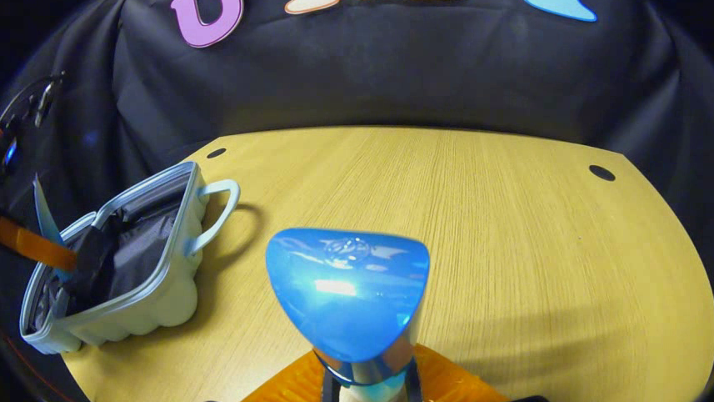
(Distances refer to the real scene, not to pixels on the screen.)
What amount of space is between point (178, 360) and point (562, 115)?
769 mm

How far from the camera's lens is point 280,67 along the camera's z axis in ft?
1.82

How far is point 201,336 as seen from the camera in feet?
0.65

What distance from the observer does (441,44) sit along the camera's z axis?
0.42 meters

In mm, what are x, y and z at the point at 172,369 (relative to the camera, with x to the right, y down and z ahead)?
(-187, 176, 162)

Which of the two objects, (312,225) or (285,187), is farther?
(285,187)

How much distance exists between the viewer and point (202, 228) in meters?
0.36

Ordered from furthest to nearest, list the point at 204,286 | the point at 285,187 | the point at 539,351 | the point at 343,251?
the point at 285,187, the point at 204,286, the point at 539,351, the point at 343,251

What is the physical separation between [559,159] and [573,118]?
0.15 metres

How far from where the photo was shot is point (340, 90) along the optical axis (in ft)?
1.85

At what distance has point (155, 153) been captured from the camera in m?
0.88

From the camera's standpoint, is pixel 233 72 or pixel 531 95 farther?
pixel 233 72

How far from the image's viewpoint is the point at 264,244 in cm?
30.6

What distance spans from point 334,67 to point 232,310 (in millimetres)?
551

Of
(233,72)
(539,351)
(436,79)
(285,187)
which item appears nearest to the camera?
(539,351)

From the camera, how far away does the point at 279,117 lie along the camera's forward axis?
2.181 ft

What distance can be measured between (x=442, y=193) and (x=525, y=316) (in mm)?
211

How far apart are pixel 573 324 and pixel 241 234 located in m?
0.39

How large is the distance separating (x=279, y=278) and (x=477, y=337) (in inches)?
7.20

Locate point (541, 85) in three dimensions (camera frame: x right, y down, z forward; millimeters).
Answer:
(362, -282, 400)

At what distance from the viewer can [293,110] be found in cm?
63.9

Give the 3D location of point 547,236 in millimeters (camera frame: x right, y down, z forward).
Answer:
(215, 39, 245)

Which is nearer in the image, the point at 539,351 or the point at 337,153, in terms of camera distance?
the point at 539,351
